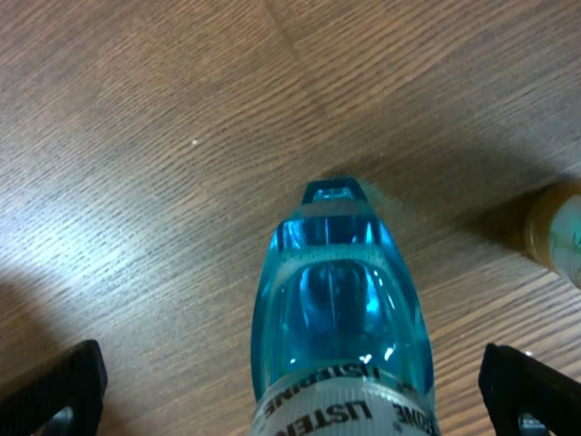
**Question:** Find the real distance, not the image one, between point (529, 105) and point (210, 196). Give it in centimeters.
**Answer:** 16.6 cm

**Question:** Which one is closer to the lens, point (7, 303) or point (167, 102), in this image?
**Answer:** Point (167, 102)

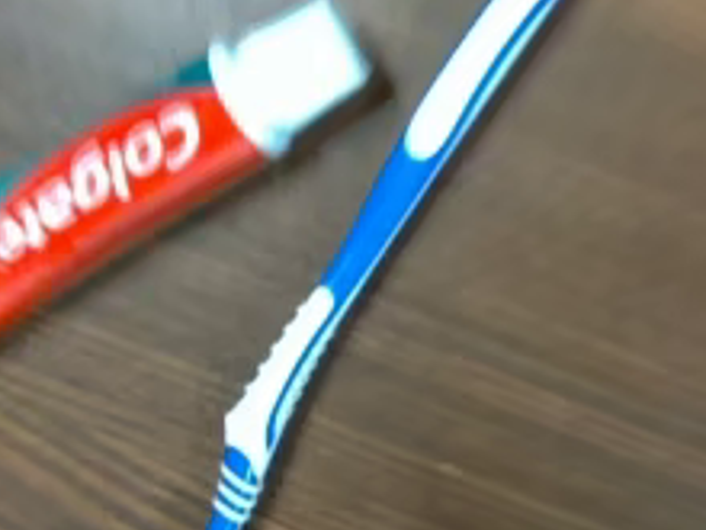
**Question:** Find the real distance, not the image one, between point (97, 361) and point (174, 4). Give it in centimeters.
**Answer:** 7.2 cm

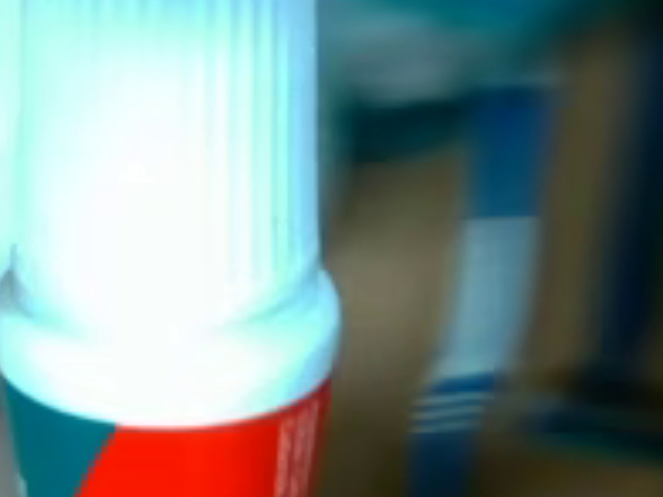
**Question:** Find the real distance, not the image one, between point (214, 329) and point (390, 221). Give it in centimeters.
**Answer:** 20.7 cm

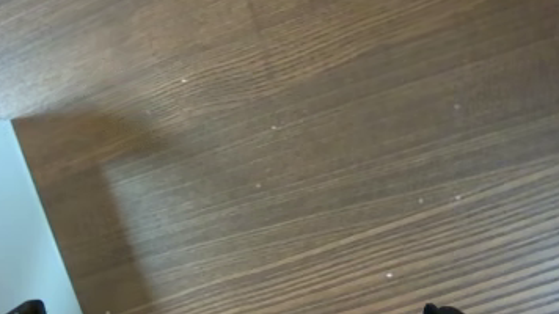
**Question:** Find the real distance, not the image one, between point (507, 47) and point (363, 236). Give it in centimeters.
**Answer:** 16.6 cm

